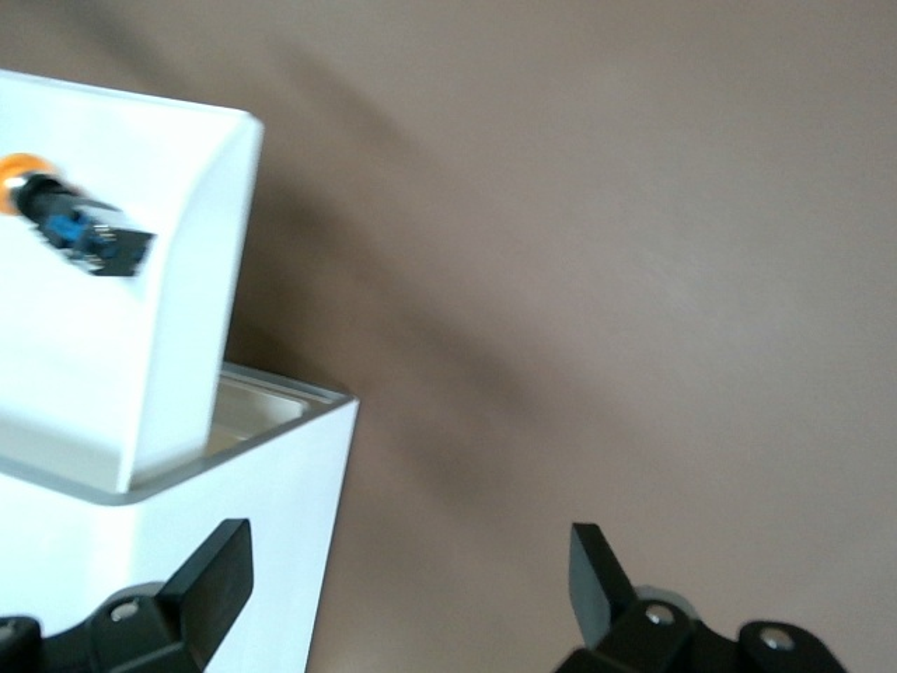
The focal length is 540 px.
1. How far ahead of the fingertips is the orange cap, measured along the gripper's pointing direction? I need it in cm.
about 16.2 cm
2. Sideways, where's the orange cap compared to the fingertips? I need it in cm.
left: 22.7 cm
